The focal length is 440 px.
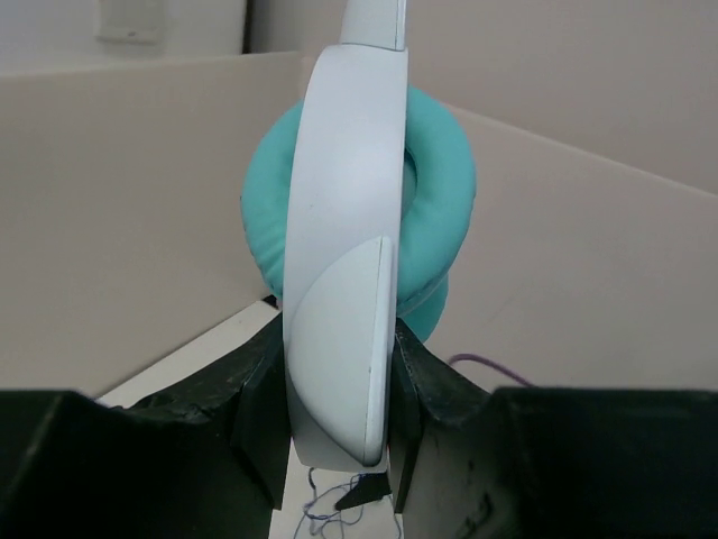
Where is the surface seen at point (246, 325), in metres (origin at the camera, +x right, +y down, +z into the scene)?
(-0.250, 0.114, 0.976)

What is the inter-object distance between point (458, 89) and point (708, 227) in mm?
402

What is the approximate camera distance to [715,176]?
22.24 inches

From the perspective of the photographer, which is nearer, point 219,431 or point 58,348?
point 219,431

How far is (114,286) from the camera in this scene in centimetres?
66.9

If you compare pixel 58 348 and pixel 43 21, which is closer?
pixel 43 21

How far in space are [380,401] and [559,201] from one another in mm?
665

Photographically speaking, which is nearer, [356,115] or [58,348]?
[356,115]

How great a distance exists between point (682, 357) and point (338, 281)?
2.528 ft

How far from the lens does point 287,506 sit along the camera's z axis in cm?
66.1

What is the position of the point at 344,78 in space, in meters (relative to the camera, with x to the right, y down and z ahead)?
(-0.004, -0.051, 0.115)

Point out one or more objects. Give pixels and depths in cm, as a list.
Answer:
- teal cushions (440, 225): 13.0 cm

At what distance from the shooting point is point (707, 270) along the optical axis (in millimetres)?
610

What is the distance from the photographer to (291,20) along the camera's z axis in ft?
2.54

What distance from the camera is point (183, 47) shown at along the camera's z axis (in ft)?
2.05

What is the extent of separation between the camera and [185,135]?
65.1 cm

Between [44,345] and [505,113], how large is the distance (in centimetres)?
74.7

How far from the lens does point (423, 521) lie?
0.07 metres
